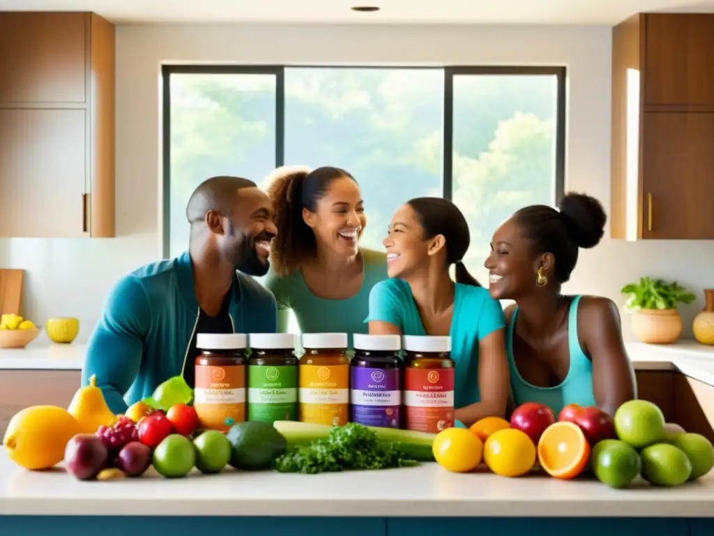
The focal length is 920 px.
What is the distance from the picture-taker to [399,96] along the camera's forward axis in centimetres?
440

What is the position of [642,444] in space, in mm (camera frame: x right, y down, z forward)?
(478, 295, 1545)

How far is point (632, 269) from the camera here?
4.34 m

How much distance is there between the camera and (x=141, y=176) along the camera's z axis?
4.34 metres

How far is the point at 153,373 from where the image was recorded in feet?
6.99

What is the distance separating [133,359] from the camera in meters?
2.04

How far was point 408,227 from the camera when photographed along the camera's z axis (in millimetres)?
2049

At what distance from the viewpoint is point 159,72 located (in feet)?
14.2

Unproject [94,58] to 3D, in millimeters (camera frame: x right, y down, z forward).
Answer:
(-1152, -917, 4047)

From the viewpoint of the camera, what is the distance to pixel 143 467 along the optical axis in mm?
1550

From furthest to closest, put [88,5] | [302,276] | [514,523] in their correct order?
[88,5] → [302,276] → [514,523]

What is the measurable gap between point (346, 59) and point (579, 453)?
10.1ft

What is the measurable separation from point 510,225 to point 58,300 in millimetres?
2954

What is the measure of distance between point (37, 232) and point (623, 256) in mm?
2678

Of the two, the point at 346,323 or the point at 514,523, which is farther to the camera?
the point at 346,323

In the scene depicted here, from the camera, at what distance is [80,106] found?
13.3 ft

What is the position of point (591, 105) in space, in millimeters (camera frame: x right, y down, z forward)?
(1098, -762, 4316)

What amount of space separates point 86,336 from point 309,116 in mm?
1480

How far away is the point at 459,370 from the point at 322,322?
634 mm

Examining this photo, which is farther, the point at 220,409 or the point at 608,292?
the point at 608,292

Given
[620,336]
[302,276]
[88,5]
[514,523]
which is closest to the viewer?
[514,523]

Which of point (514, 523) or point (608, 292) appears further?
point (608, 292)

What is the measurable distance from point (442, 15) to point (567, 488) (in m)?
2.96
